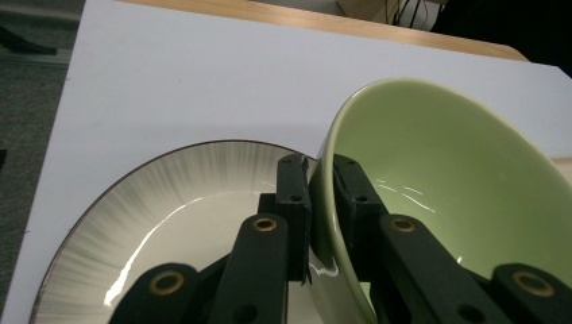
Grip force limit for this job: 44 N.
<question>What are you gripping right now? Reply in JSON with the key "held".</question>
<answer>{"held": "green bowl"}</answer>
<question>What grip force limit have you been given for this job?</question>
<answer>My grip force limit for this job is 44 N.</answer>
<question>Please compare pixel (404, 170) and pixel (220, 72) and say which is nearer to the camera. Answer in a sentence.</question>
<answer>Pixel (404, 170) is nearer.</answer>
<question>Give the depth of the bowl at pixel (447, 177) relative to the camera. Tell me briefly.</question>
<answer>About 5.4 inches.</answer>
<question>Distance of pixel (50, 211) from the lens? Tell me briefly.</question>
<answer>Maybe 6.3 inches.</answer>
<question>Which is the more distant of pixel (30, 174) and the streaked plate at pixel (176, 196)? Tell me briefly.</question>
<answer>Pixel (30, 174), by depth.</answer>
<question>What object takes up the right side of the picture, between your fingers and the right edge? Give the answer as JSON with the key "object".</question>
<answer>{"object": "bowl"}</answer>
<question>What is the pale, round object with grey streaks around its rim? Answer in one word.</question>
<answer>Plate</answer>
